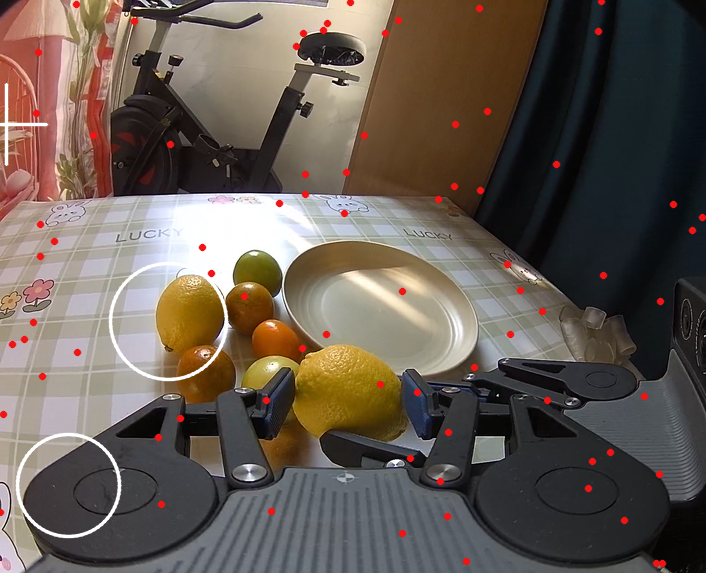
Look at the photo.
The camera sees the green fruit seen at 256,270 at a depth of 28 centimeters.
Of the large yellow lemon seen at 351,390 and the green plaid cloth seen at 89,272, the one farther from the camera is the green plaid cloth.
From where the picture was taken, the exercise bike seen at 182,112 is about 89 centimeters away.
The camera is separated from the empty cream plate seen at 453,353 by 29 centimeters.
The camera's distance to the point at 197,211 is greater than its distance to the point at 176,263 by 10 centimeters.
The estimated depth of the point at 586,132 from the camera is 44 centimeters.
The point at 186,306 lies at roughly 21 centimeters from the camera.
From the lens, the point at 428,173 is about 68 centimeters away.
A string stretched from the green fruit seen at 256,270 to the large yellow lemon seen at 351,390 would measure 17 centimeters.
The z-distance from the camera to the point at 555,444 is 6 centimeters.
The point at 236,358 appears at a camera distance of 25 centimeters.
